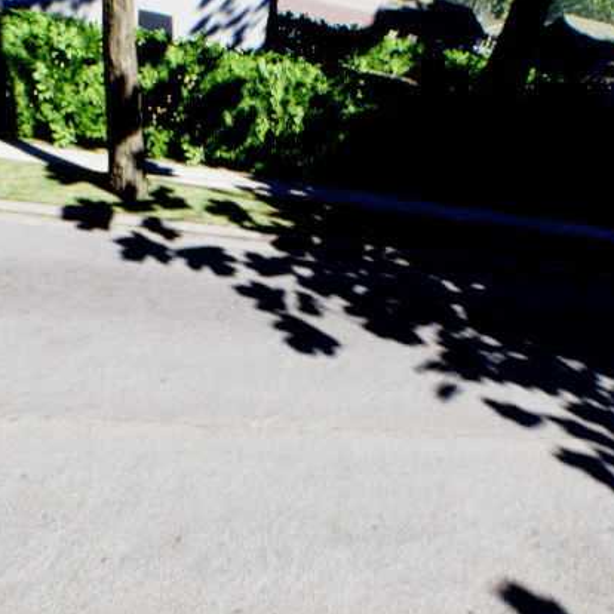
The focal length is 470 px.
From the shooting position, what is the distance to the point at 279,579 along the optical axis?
10.4 ft

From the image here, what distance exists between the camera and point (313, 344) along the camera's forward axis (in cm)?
584

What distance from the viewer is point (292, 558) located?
10.9 ft

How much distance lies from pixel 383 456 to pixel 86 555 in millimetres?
2686

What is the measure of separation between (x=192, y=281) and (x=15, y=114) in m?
6.27

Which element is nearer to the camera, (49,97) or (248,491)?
(248,491)

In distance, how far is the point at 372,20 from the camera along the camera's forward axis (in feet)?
164

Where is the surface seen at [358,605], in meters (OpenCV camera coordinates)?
(0.36, 2.12, 3.13)

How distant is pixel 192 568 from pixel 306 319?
3.70 m

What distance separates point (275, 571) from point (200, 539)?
0.60 m

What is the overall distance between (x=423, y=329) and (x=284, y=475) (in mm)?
3459

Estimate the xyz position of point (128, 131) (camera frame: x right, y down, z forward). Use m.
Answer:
(-2.88, -2.74, 7.83)

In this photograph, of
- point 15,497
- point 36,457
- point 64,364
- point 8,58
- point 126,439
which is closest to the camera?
point 15,497

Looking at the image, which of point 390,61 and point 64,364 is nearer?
point 64,364

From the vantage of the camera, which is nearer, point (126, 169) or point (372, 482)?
point (372, 482)

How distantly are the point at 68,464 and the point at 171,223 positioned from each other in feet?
16.3

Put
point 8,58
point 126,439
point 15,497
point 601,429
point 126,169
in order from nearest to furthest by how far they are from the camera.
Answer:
point 15,497
point 126,439
point 601,429
point 126,169
point 8,58

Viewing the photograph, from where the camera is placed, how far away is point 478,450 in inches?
189

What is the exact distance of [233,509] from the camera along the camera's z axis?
11.8ft

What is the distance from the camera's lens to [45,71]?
9.35 meters

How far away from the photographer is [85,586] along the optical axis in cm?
283

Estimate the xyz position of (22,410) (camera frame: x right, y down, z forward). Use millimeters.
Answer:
(-2536, 926, 3994)

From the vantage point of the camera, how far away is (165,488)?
11.8ft
